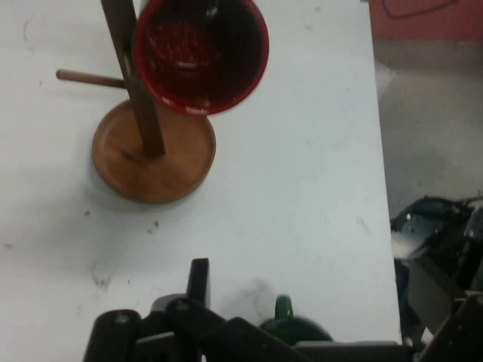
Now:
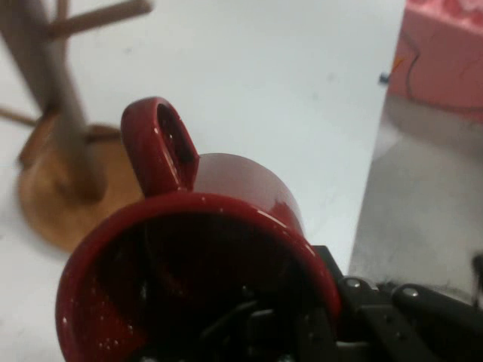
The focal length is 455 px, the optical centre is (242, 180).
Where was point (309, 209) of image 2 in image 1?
[336, 119]
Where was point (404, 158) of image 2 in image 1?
[404, 92]
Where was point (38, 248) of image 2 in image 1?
[124, 207]
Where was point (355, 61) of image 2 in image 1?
out of view
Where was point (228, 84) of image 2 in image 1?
hidden
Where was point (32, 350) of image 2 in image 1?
[146, 285]
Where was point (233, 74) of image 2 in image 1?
hidden
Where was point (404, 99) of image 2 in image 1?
[386, 40]
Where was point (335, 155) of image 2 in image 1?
[344, 71]
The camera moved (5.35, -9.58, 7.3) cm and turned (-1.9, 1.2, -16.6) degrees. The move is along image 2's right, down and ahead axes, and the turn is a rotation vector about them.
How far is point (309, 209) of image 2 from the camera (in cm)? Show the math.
Match in image 1: (336, 119)
Lens distortion: small
Corrected for the turn = (336, 119) rotated by (1.9, -1.2, 16.6) degrees = (342, 132)
Parallax in y = 132 - 209 = -77 px
Pixels from centre = 132 - 180 = -48 px
Depth = (focal length × move down - pixels from centre × move ahead) / parallax = (455 × (-9.58) - (-48) × 7.3) / (-77) = (-4358.9 - (-350.4)) / (-77) = -4008.5 / (-77) = 52.1 cm
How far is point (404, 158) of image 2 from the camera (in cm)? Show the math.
Match in image 1: (404, 92)
Lens distortion: small
Corrected for the turn = (404, 92) rotated by (1.9, -1.2, 16.6) degrees = (415, 126)
Parallax in y = 126 - 158 = -32 px
Pixels from centre = 126 - 180 = -54 px
Depth = (focal length × move down - pixels from centre × move ahead) / parallax = (455 × (-9.58) - (-54) × 7.3) / (-32) = (-4358.9 - (-394.2)) / (-32) = -3964.7 / (-32) = 123.9 cm
